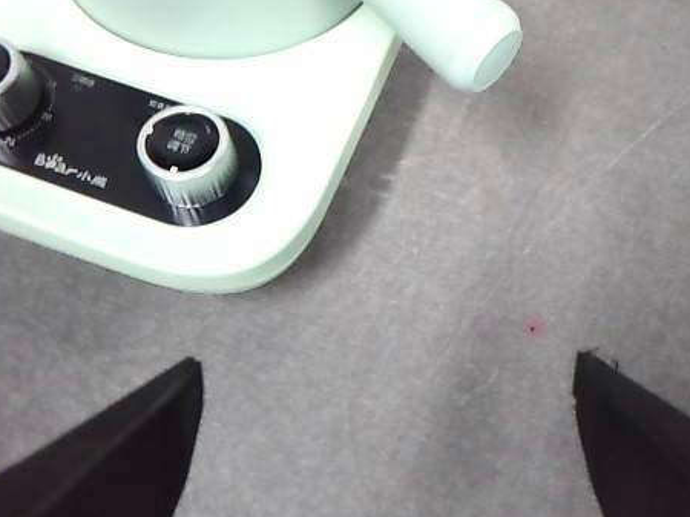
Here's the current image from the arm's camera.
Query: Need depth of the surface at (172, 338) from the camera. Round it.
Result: 0.30m
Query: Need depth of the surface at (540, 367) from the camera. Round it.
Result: 0.29m
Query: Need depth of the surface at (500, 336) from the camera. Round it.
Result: 0.30m
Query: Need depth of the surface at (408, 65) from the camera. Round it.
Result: 0.36m
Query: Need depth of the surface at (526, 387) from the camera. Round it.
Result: 0.29m
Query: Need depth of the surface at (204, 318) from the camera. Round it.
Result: 0.30m
